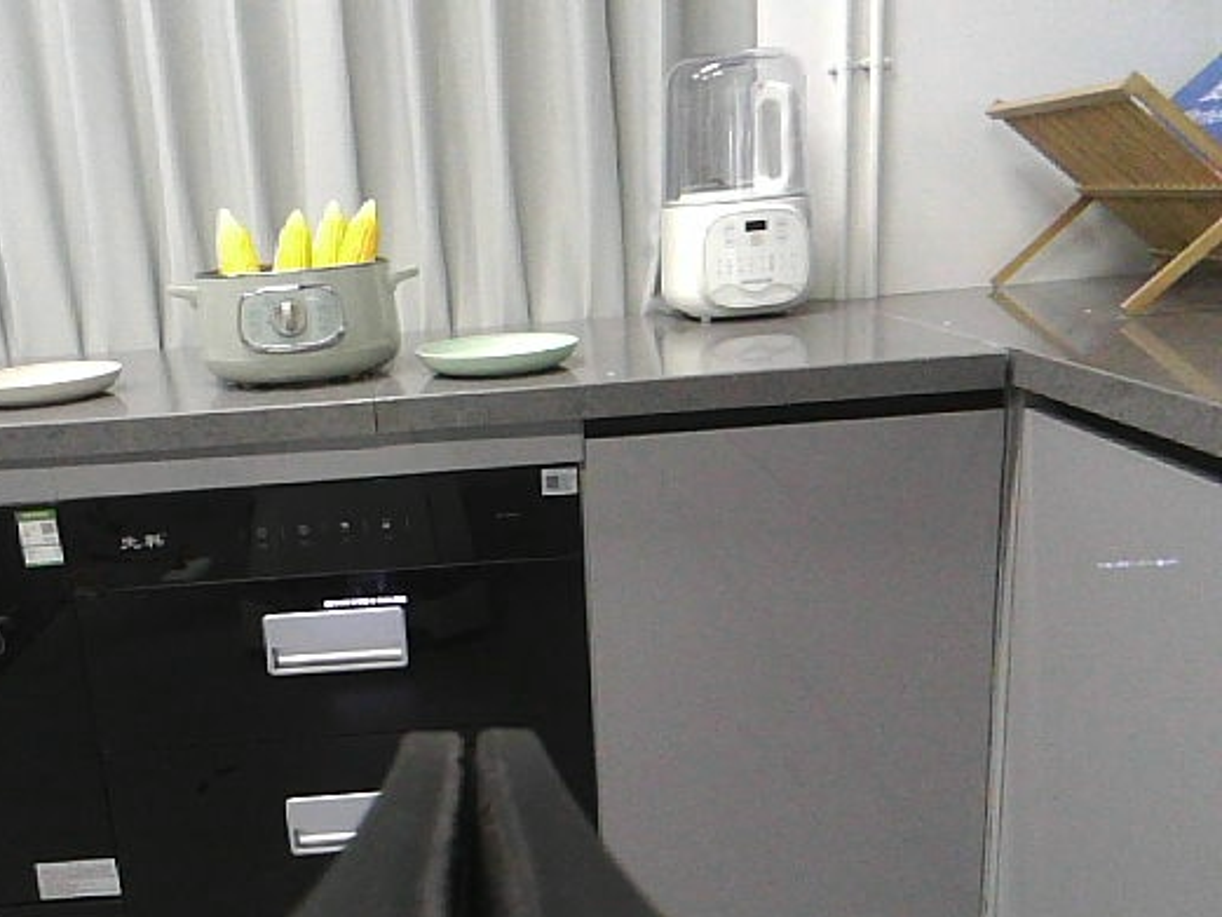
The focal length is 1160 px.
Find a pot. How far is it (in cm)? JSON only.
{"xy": [296, 327], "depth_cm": 131.9}
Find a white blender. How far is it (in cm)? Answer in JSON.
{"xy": [735, 221], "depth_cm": 161.7}
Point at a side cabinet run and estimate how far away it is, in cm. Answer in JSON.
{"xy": [791, 580], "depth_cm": 132.8}
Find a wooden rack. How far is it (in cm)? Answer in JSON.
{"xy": [1136, 158], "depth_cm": 148.9}
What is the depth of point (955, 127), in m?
1.776
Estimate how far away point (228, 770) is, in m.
1.399
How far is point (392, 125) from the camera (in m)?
1.800
